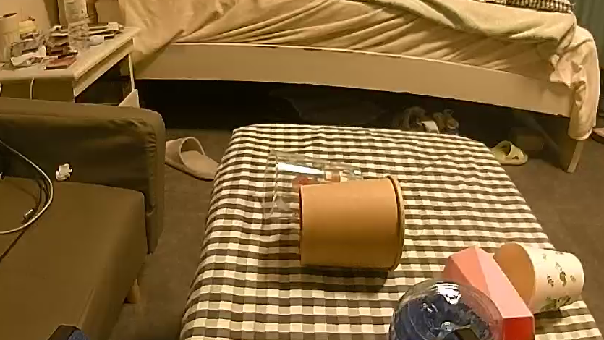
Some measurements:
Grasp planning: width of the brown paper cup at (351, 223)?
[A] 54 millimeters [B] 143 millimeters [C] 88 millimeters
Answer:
[C] 88 millimeters
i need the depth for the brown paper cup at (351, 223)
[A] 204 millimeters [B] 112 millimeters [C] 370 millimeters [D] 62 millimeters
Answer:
[C] 370 millimeters
